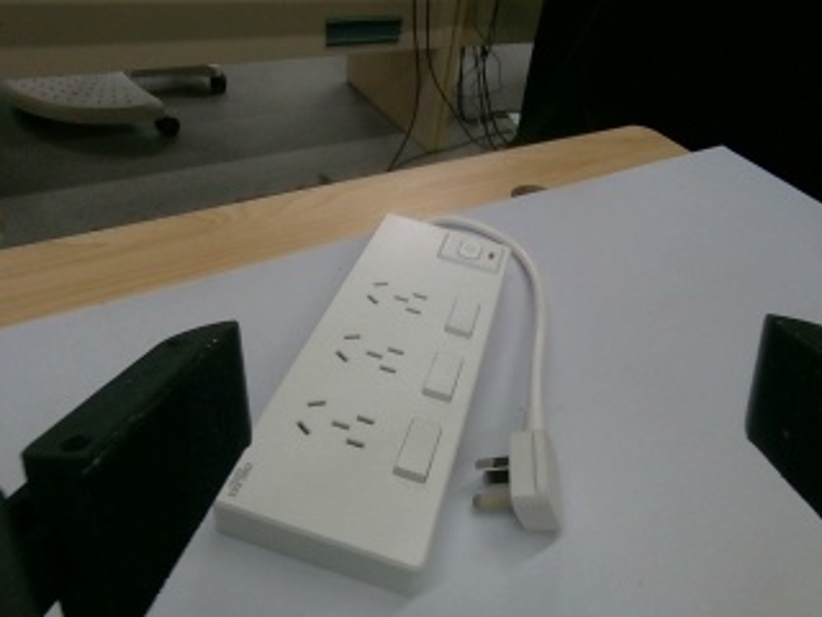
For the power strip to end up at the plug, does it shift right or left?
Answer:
Right
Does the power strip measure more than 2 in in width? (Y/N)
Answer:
Y
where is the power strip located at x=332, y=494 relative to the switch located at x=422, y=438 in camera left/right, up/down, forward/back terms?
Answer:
Left: 1.4 in, down: 0.7 in, back: 0.9 in
